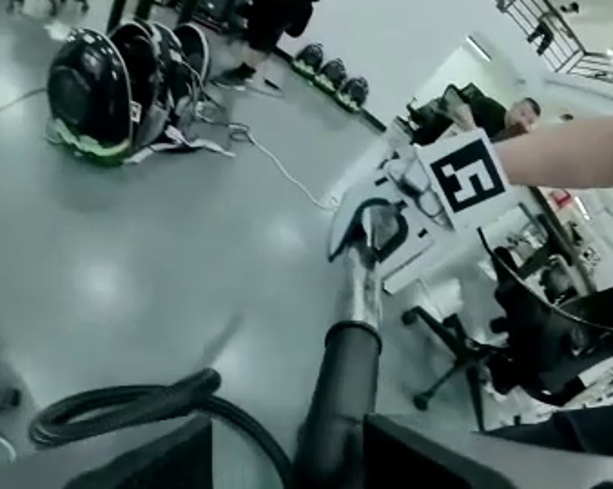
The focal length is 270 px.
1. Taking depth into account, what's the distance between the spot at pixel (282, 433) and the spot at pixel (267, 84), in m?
That's roughly 2.699 meters.
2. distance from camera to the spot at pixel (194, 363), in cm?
The depth is 61.3 centimeters.
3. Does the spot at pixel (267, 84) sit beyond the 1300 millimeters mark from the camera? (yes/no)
yes
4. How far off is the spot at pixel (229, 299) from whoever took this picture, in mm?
Close to 792 millimeters.
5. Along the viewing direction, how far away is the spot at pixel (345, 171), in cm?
Approximately 200.6 centimeters.
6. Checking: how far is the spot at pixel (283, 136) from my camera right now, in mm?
Roughly 1785 millimeters from the viewpoint.
